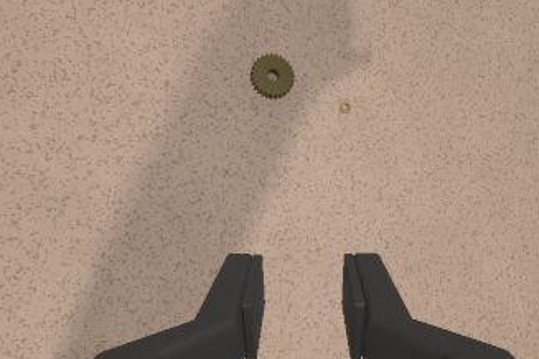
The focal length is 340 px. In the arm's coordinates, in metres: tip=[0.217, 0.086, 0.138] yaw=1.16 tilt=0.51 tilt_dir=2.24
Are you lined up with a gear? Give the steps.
Gear: pixel (272, 68)
Going straight down, the gripper lands at: (241, 234)
Offset right in the picture ~ 0.024 m
Offset up in the picture ~ 0.140 m
Picture right, in the arm's axes = (cos(yaw), sin(yaw)) = (cos(1.16), sin(1.16)) = (0.399, 0.917)
Picture up, in the arm's axes = (-sin(yaw), cos(yaw)) = (-0.917, 0.399)
Move = offset right * picture right + offset up * picture up = 0.024 * (0.399, 0.917) + 0.140 * (-0.917, 0.399) = (-0.119, 0.078) m
Target = tip + move = (0.217, 0.086) + (-0.119, 0.078) = (0.098, 0.164) m
Length of the move = sqrt((-0.119)**2 + 0.078**2) = 0.142 m
Lined up (within 0.02 m)? 0.142 >= 0.02, so no
